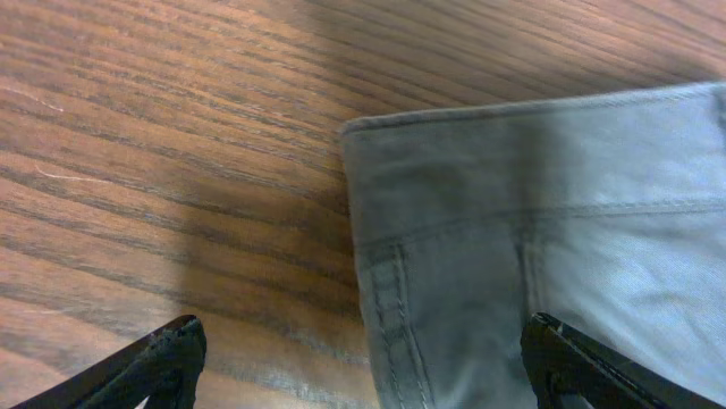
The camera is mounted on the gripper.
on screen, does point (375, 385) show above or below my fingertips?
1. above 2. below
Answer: 2.
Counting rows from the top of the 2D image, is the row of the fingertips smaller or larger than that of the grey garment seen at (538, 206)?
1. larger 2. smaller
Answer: 1.
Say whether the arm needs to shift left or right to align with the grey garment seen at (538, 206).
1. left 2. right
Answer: 2.
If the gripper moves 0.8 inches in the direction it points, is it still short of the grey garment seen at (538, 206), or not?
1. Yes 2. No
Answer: 1.
